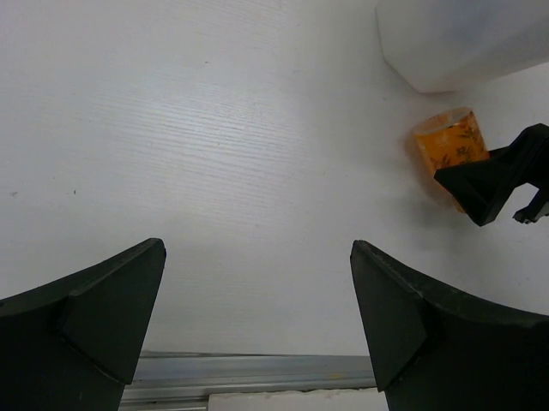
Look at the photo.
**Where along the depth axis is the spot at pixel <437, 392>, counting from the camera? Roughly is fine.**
8 cm

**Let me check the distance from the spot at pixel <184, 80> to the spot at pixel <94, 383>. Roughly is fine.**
30 cm

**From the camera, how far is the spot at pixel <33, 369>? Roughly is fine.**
7 cm

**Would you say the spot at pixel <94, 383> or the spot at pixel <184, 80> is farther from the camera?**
the spot at pixel <184, 80>

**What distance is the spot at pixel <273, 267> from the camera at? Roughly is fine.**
36 cm

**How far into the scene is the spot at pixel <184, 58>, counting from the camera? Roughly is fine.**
34 cm

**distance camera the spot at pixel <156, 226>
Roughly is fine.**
33 cm

